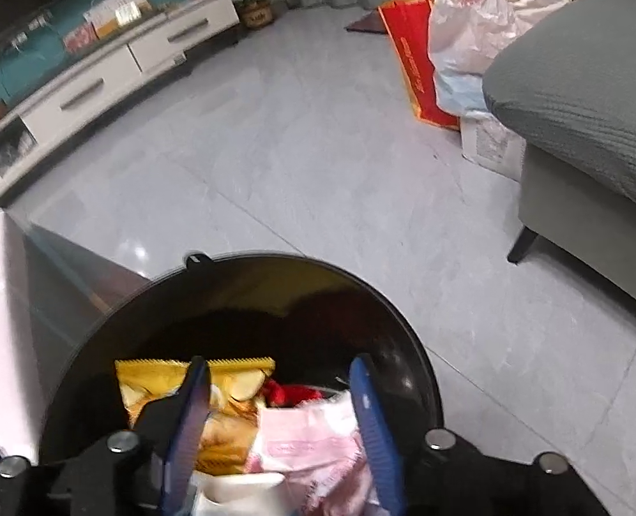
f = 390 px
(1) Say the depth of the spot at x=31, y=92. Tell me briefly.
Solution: Along the camera's viewing axis, the spot at x=31, y=92 is 1.34 m out.
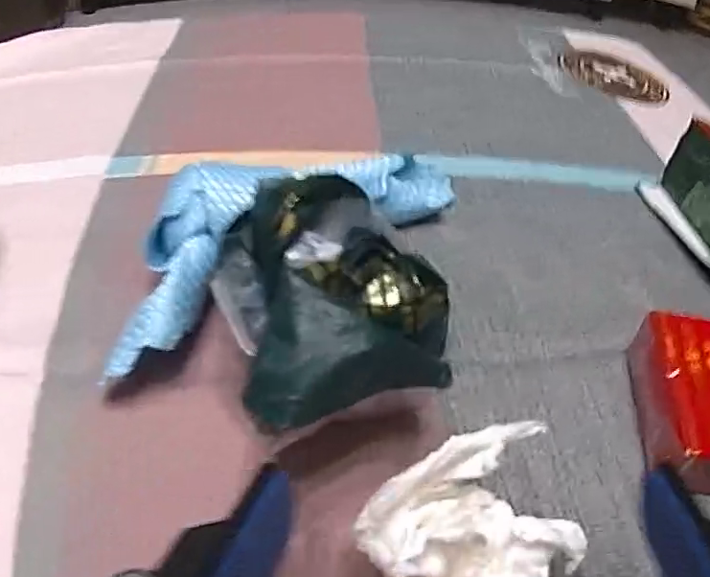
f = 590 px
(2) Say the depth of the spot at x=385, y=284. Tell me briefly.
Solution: Along the camera's viewing axis, the spot at x=385, y=284 is 0.15 m out.
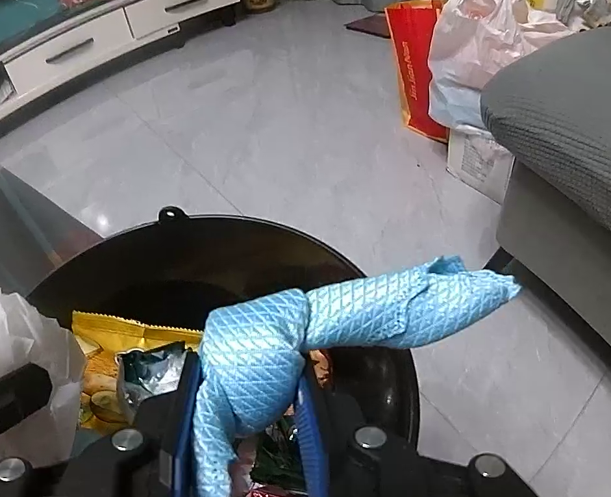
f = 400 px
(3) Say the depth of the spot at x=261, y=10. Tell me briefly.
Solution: Along the camera's viewing axis, the spot at x=261, y=10 is 2.04 m out.
